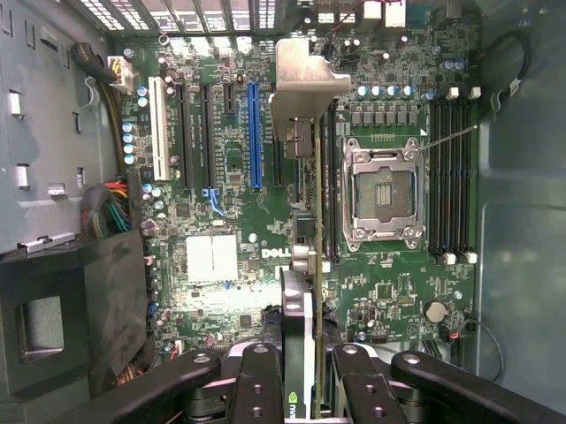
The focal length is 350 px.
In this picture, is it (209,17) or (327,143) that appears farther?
(327,143)

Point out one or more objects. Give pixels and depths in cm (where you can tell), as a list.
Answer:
- empty CPU socket [383, 196]: 31.8 cm
- motherboard [220, 176]: 31.1 cm
- silver metal end bracket [305, 79]
- gpu [302, 322]

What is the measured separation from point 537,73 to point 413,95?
0.091 m

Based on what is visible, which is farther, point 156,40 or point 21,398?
point 156,40

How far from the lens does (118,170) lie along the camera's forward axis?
0.300 meters

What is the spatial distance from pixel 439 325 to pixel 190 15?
35.0 cm

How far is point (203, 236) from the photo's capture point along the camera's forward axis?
31.3 cm

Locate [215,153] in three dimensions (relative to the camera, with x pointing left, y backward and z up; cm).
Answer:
(5.9, -30.8, 5.6)

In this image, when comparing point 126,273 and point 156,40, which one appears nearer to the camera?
point 126,273

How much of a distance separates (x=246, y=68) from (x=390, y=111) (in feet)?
0.439

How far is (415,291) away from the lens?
332mm

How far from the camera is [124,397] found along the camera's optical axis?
81 millimetres

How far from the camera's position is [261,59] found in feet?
0.994

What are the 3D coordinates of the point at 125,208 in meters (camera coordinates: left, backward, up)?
(0.129, -0.285, 0.006)

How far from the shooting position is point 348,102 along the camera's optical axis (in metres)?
0.310

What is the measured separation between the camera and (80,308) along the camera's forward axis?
7.72 inches

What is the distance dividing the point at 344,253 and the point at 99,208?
207 mm

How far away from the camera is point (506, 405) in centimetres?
7.8
